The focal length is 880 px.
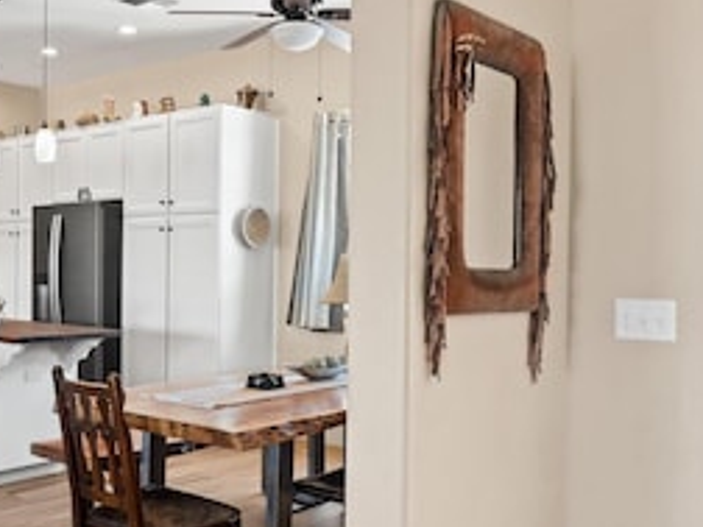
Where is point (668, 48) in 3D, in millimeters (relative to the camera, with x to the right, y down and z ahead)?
(808, -561, 2443)

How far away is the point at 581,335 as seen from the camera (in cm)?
259

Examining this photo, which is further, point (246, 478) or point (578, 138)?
point (246, 478)

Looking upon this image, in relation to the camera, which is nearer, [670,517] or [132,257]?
[670,517]

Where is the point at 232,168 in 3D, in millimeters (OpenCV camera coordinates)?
(-787, -614, 5629)

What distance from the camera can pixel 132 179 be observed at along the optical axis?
19.7ft

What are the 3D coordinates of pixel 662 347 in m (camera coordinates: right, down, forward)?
(0.80, 0.22, 2.45)

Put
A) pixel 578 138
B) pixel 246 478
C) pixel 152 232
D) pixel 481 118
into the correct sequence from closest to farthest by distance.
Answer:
pixel 481 118, pixel 578 138, pixel 246 478, pixel 152 232

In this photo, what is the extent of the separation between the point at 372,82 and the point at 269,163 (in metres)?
4.09

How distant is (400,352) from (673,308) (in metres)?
0.93

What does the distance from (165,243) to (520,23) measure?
3899 mm

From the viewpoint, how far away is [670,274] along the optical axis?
2440 millimetres

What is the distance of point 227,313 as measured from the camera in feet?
18.3

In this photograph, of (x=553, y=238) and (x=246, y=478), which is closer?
(x=553, y=238)

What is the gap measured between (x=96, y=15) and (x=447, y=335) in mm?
4334

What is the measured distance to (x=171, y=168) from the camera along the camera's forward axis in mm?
5766

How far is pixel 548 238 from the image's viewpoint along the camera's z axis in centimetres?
247

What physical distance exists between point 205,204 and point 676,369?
370cm

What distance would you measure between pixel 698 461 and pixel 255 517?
2.35 meters

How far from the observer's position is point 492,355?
7.25 ft

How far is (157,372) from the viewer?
19.1ft

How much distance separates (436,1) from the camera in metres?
1.94

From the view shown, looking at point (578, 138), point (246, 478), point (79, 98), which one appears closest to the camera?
point (578, 138)
